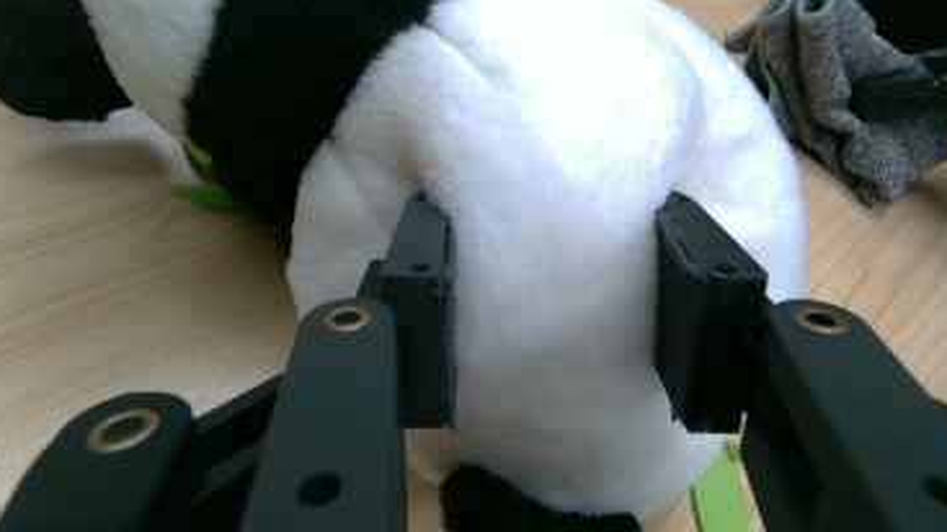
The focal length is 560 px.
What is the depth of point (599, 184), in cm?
9.0
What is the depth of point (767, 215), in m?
0.113
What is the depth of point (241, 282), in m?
0.169
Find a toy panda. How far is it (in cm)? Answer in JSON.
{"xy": [385, 55], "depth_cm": 9.5}
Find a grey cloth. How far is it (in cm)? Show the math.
Location: (811, 47)
Edge pixels: (769, 2), (920, 175)
Apparent size = √((920 − 769)² + (175 − 2)²) = 230 px
Real size ≈ 13.3 cm
Distance from the camera = focal length × real size / apparent size = 560 × 13.3 / 230 = 32.4 cm
